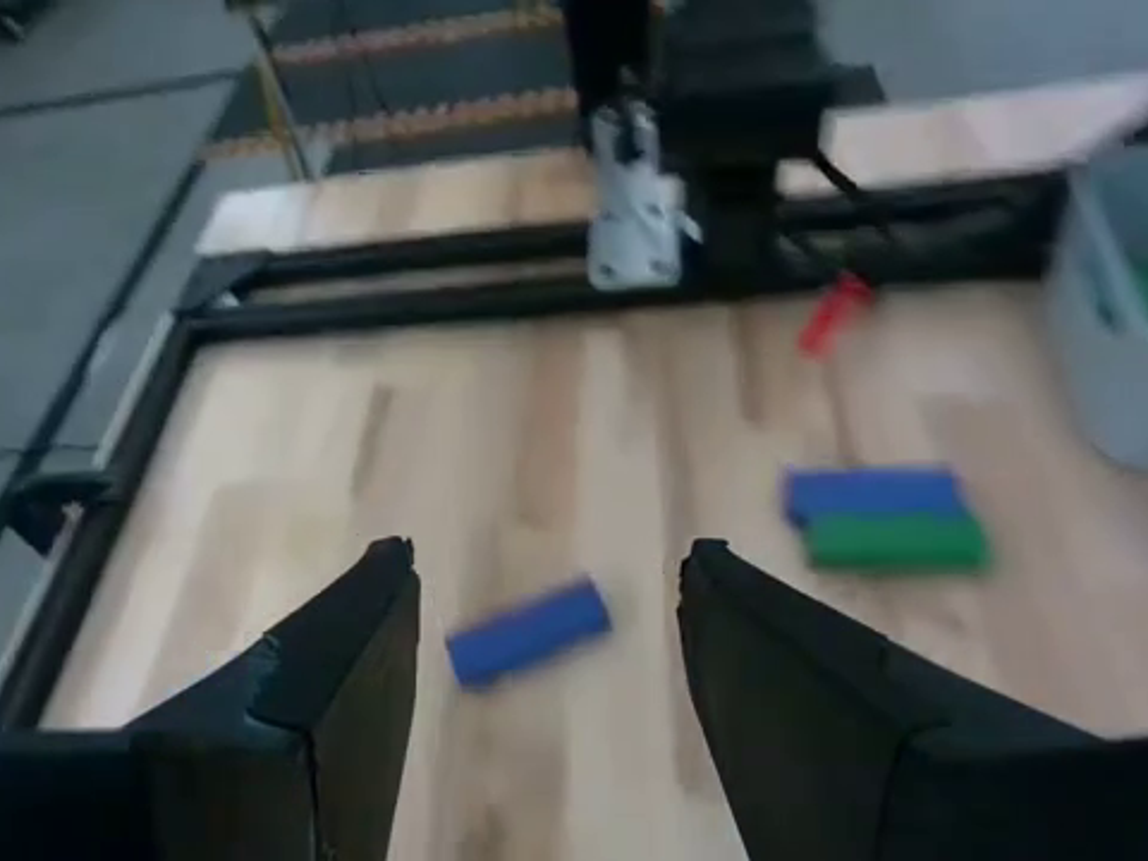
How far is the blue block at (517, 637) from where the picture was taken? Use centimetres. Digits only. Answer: 35.7
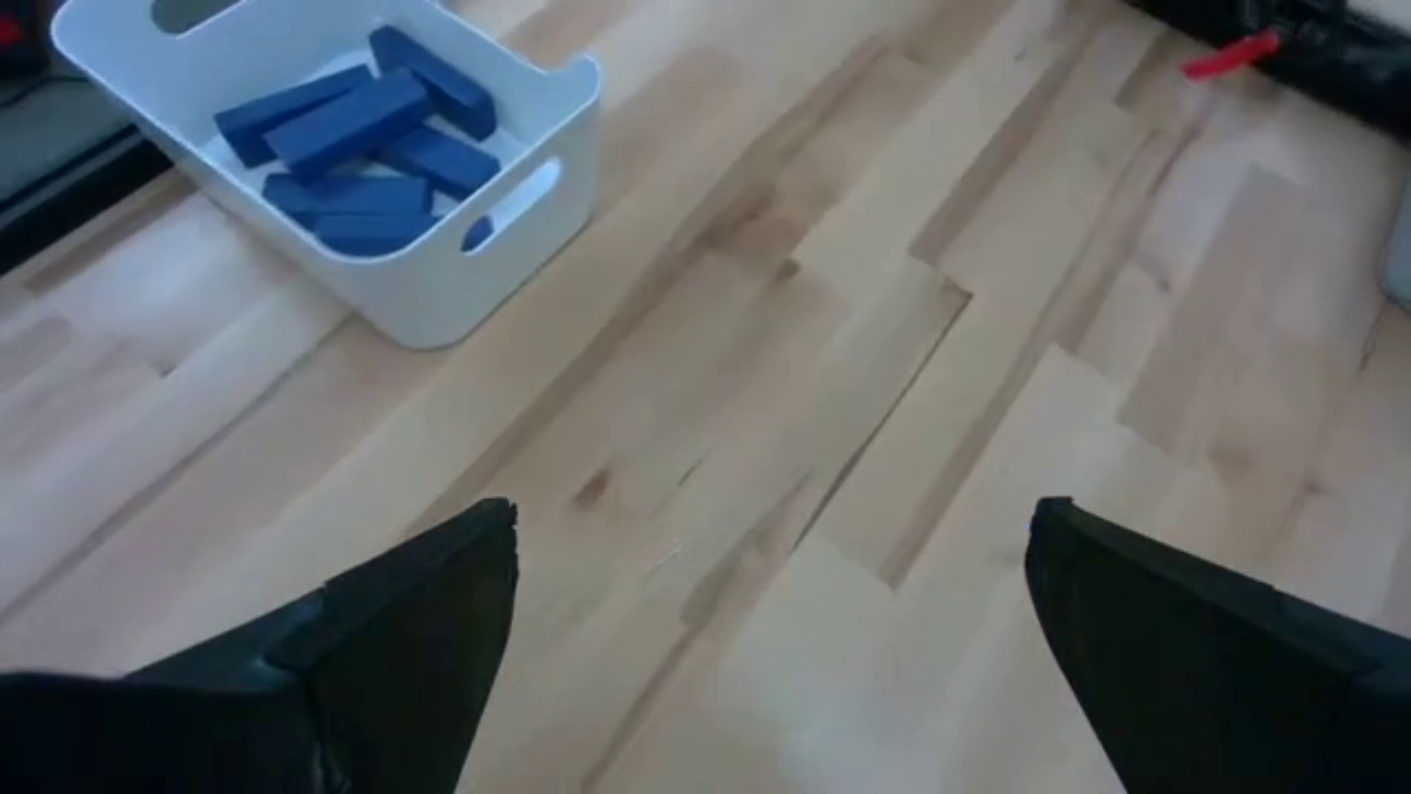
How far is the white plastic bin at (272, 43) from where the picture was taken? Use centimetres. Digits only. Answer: 35.4
